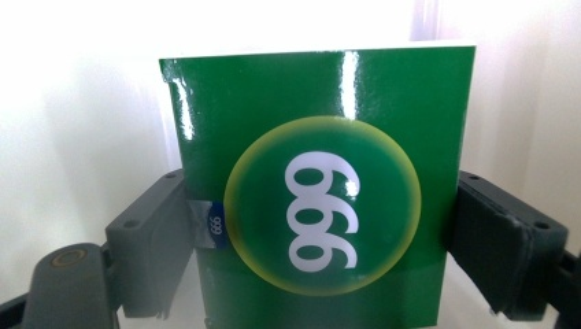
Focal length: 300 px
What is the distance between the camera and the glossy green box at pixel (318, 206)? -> 3.0 inches
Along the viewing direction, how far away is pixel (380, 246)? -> 3.2 inches
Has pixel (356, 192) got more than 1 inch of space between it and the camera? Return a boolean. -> true
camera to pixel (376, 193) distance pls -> 3.0 inches
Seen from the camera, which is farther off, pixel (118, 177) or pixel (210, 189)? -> pixel (118, 177)
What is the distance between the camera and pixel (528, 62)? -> 6.6 inches
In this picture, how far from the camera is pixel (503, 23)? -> 6.4 inches
